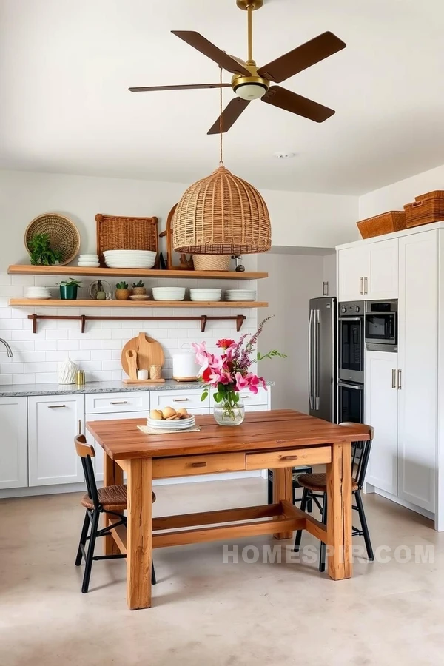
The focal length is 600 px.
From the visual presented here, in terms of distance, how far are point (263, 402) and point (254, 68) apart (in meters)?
3.66

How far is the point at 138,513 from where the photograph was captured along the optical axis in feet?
9.89

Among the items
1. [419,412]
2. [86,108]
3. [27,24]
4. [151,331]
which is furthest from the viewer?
[151,331]

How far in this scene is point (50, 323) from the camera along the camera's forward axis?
17.9 feet

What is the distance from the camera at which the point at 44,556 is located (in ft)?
12.2

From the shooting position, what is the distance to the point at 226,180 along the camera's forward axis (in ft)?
9.64

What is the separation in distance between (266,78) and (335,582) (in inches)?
103

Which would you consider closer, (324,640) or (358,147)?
(324,640)

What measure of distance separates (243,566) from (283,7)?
2.96 meters

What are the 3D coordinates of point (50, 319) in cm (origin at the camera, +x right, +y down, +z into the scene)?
(-155, -12, 544)

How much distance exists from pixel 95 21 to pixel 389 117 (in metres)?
2.06

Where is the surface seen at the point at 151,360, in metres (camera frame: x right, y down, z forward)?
(-0.67, 0.26, 5.73)

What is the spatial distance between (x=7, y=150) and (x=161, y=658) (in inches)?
148

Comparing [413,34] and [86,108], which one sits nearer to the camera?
[413,34]

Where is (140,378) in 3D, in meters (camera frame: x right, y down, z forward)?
(-0.75, 0.42, 5.54)

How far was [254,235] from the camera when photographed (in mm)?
2957

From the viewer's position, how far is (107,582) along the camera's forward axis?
11.0ft

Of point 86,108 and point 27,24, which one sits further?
point 86,108

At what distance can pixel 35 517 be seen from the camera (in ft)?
14.6

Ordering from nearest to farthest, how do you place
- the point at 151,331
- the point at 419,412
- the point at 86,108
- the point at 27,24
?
the point at 27,24
the point at 86,108
the point at 419,412
the point at 151,331

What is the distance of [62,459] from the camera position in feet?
16.3

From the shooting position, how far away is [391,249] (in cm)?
471

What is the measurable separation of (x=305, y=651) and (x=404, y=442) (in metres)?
2.26
